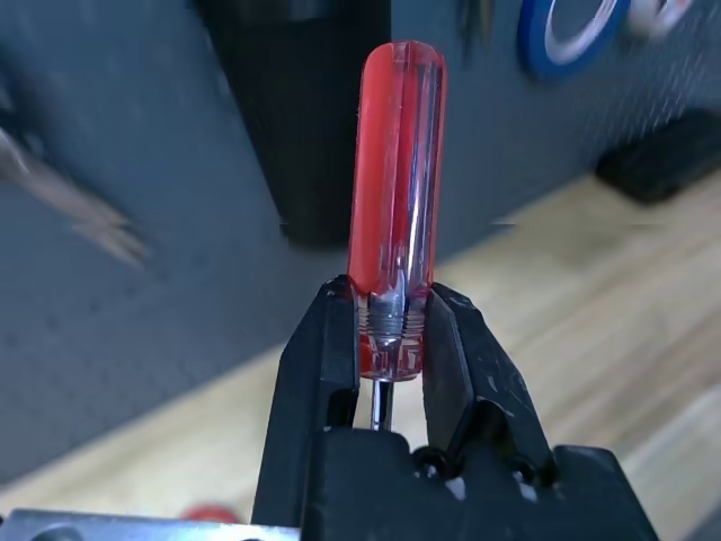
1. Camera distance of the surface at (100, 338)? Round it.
Around 30 cm
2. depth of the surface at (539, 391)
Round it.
Around 37 cm
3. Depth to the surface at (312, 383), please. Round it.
Around 8 cm
